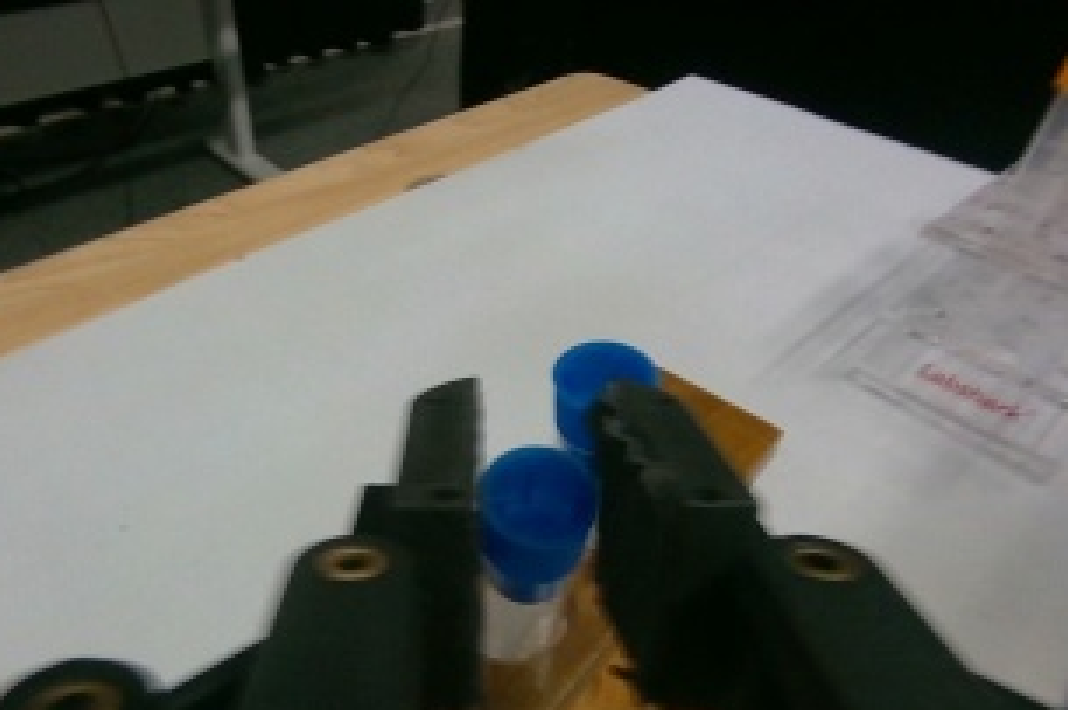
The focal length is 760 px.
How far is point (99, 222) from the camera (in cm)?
155.9
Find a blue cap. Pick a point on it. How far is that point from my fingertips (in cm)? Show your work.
Where the fingertips would meet: pixel (533, 471), depth ≈ 11.4 cm
Blue cap: pixel (537, 494), depth ≈ 9.0 cm
Forward = object depth - fingertip depth = 9.0 - 11.4 = -2.4 cm
Right of the fingertips ≈ -0.2 cm
Down from the fingertips ≈ 0.1 cm
Distance = √(forward² + right² + down²) = √((-2.4)² + (-0.2)² + 0.1²) = 2.4 cm
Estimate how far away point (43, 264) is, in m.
0.390
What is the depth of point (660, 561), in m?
0.073
